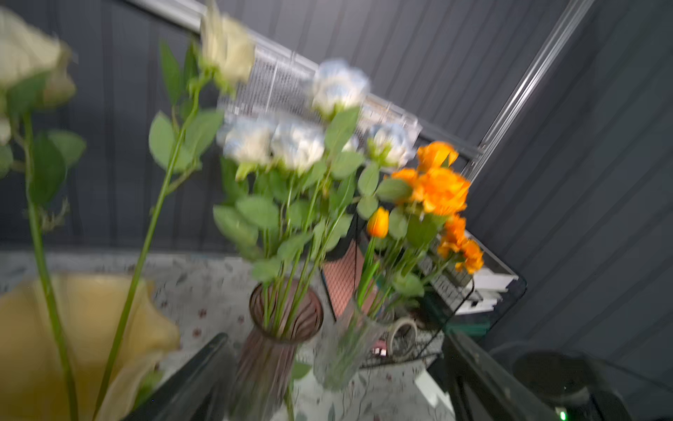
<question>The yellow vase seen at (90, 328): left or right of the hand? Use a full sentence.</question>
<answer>To bring the tool in line with the yellow vase seen at (90, 328), nudge it left.</answer>
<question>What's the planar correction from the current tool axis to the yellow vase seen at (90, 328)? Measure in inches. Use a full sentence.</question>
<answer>To center the yellow vase seen at (90, 328) on the tool axis, the gripper moves 9.7 inches to the left and 4.6 inches down.</answer>
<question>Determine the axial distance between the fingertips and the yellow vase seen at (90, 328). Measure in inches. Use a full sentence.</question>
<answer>The yellow vase seen at (90, 328) lies ahead of the gripper tips, along the gripper axis, by 3.9 inches.</answer>
